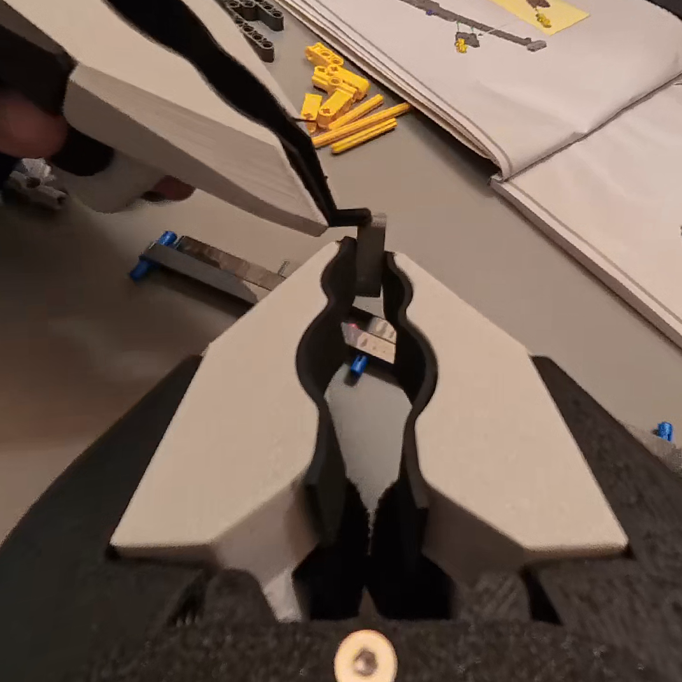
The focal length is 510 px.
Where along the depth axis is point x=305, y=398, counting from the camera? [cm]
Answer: 8.7 cm
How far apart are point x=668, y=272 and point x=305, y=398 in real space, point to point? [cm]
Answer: 20.6 cm
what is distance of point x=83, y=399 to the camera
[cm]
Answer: 17.4 cm
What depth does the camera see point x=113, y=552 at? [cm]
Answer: 6.8 cm
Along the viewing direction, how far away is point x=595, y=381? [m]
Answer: 0.195 m
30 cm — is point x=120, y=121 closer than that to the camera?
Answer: yep
